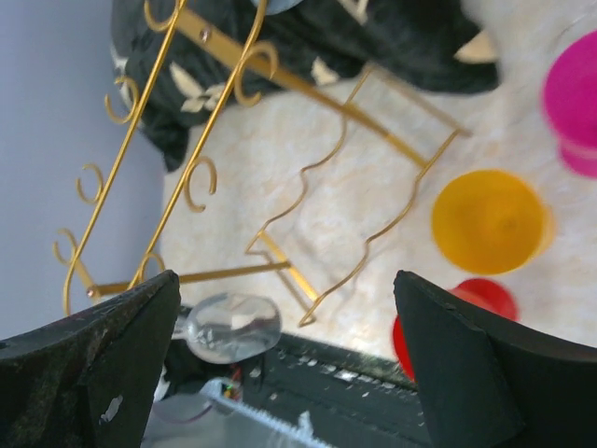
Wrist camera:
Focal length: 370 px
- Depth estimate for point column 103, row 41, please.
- The depth is 76.0 centimeters.
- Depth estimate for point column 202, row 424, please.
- The depth is 71.0 centimeters.
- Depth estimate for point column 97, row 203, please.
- The depth is 30.9 centimeters.
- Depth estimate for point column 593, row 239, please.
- The depth is 36.7 centimeters.
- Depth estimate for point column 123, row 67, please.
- The depth is 63.3 centimeters.
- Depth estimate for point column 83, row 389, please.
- The depth is 8.0 centimeters.
